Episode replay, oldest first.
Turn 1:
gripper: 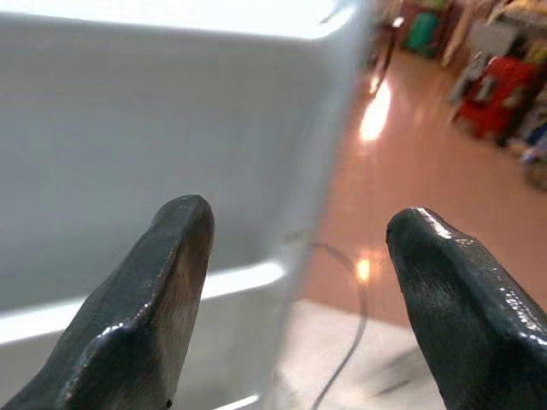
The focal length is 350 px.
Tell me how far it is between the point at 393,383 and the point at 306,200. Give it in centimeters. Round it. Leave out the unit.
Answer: 82
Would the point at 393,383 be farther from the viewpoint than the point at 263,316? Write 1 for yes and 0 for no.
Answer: 1
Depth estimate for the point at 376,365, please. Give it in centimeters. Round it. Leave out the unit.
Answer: 90
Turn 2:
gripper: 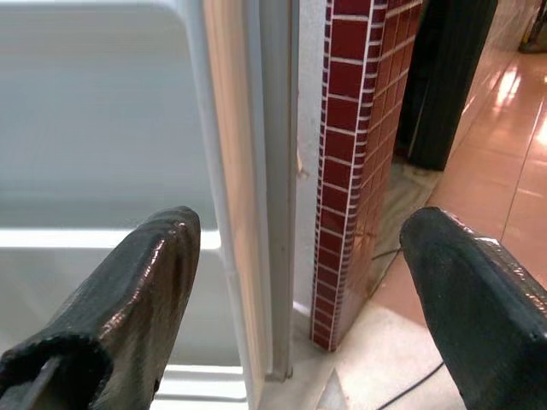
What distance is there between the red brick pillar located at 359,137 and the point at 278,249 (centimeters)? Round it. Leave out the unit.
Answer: 22
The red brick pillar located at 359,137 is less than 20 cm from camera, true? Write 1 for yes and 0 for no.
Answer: 0
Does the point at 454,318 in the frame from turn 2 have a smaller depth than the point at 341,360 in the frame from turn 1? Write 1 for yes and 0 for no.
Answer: 1
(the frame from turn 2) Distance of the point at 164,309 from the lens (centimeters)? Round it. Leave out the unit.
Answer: 7
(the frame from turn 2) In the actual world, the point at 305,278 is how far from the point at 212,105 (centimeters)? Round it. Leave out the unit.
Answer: 65
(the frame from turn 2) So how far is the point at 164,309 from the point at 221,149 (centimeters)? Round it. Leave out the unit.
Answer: 19
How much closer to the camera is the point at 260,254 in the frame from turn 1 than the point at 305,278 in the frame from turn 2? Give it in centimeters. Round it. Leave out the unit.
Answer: 52
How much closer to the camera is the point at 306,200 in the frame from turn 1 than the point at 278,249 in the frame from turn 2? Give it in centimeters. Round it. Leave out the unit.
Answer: 17
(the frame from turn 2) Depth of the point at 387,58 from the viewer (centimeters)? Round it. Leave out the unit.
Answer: 46
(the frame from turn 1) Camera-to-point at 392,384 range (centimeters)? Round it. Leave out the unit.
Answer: 87
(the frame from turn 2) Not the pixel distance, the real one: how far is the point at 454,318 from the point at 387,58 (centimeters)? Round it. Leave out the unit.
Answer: 45
